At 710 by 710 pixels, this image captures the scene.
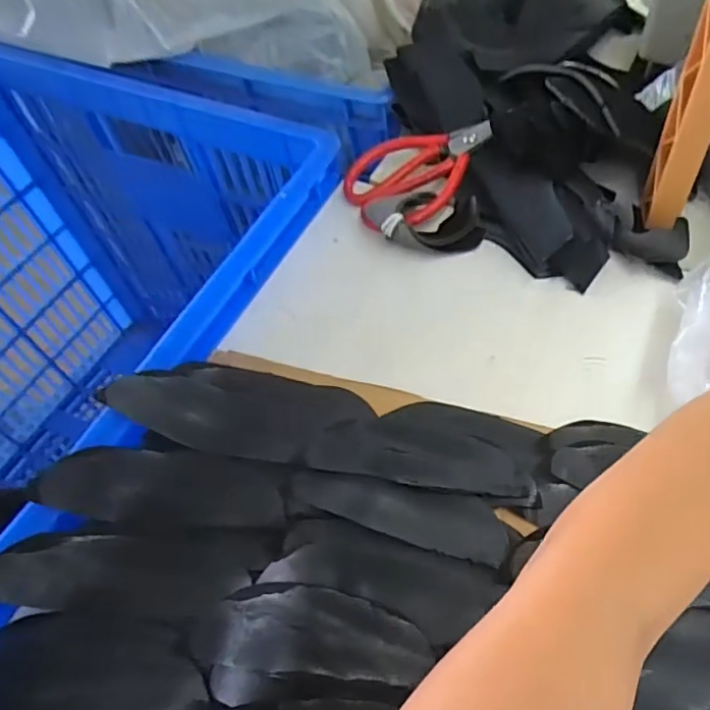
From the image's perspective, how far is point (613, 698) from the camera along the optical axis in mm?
164

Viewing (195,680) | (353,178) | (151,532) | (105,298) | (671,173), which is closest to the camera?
(195,680)

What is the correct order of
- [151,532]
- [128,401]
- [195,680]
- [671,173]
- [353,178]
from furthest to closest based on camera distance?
1. [353,178]
2. [671,173]
3. [128,401]
4. [151,532]
5. [195,680]

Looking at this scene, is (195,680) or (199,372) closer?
(195,680)

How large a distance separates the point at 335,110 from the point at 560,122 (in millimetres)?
250

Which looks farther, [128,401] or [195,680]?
[128,401]

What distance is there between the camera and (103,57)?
0.696m

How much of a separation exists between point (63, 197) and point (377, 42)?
454 mm

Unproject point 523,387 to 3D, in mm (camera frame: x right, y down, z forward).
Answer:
(126, 26, 412)

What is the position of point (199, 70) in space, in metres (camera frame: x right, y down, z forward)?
(-0.146, -0.280, 0.709)

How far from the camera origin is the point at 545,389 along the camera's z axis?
41.0cm

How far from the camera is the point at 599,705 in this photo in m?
0.161

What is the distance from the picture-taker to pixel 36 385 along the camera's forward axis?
91.0 cm

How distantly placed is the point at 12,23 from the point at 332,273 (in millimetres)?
420

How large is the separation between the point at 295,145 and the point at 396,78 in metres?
0.116

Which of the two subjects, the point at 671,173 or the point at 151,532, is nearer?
the point at 151,532

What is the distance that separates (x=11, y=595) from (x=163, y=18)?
0.561 m

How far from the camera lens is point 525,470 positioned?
358mm

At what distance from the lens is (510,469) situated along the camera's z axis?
360mm

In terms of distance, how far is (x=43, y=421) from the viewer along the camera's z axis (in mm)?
934

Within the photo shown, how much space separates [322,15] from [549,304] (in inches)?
16.49

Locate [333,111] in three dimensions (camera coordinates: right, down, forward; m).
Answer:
(-0.010, -0.237, 0.661)

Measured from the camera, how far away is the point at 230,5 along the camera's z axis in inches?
27.96
